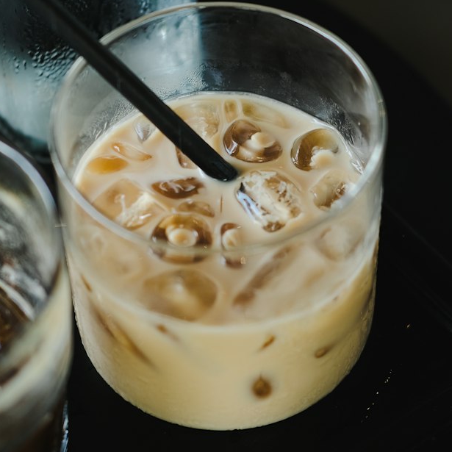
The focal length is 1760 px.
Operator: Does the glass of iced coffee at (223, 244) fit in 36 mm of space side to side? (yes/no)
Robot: No
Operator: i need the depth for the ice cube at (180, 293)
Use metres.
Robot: 0.438 m
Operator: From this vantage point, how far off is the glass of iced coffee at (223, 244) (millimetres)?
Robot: 461 mm
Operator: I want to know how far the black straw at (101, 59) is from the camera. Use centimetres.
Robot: 44.8 cm
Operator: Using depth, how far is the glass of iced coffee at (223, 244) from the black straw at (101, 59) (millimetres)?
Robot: 58 mm
